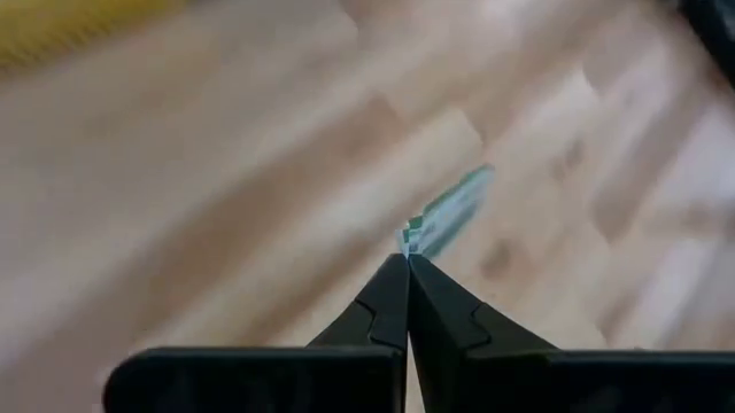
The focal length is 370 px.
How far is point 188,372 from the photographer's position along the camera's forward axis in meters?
0.034

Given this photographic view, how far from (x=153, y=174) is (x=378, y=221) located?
0.135m

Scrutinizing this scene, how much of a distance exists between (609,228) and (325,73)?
27.0 cm

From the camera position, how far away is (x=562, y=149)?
1.043 ft

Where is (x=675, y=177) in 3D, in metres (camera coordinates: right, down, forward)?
(0.304, -0.032, 0.366)

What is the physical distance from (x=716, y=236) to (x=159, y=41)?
1.683 feet

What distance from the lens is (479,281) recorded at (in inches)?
10.40

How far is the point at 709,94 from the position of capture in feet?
1.361

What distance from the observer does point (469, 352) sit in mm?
57

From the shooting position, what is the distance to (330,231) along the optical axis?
233mm

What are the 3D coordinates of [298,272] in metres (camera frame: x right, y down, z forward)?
(-0.043, 0.037, 0.222)

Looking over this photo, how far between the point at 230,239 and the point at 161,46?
122 mm

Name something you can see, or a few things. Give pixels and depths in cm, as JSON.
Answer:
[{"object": "pale green-and-white strip packet", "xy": [451, 209], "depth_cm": 26.7}]

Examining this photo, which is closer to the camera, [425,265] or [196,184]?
[425,265]

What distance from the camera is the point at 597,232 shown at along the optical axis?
0.314 m

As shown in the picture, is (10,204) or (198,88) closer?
(10,204)

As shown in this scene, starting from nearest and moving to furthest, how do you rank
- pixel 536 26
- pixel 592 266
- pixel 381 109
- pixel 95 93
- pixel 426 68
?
pixel 95 93 < pixel 381 109 < pixel 426 68 < pixel 592 266 < pixel 536 26

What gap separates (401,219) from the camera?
0.252 m
